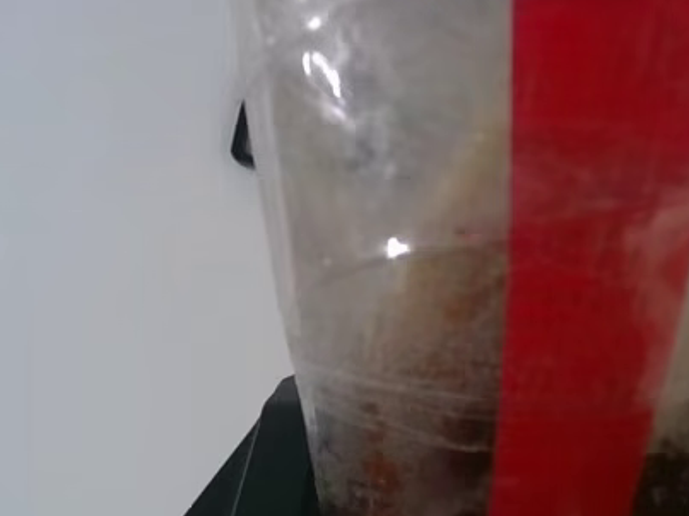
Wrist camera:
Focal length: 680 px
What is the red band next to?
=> The red band is next to a see-through section of the plastic packaging.
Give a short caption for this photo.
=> Close-up of a clear plastic package
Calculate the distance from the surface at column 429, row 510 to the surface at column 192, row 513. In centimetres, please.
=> 2 centimetres
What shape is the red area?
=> A long, broad vertical stripe
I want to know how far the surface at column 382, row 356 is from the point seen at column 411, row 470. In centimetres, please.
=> 1 centimetre
